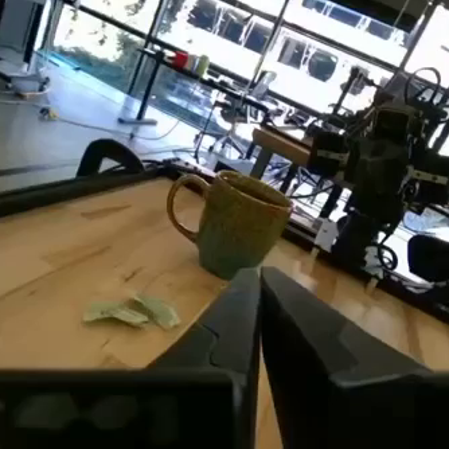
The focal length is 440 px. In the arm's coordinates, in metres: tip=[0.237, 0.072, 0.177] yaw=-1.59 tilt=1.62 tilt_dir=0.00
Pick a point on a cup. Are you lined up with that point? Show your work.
Cup: pixel (249, 209)
Spot straight below the gripper: below the picture
Error right in the picture ≈ 0.054 m
Error up in the picture ≈ 0.379 m
Picture right, in the arm's axes = (cos(yaw), sin(yaw)) = (cos(-1.59), sin(-1.59)) = (-0.019, -1.000)
Picture up, in the arm's axes = (-sin(yaw), cos(yaw)) = (1.000, -0.019)
Move = error right · picture right + error up · picture up = 0.054 · (-0.019, -1.000) + 0.379 · (1.000, -0.019) = (0.378, -0.061) m
Goal = tip + move = (0.237, 0.072) + (0.378, -0.061) = (0.615, 0.011) m
Distance to move = √(0.378² + (-0.061)²) = 0.383 m
Lined up (within 0.02 m)? 0.383 ≥ 0.02, so no
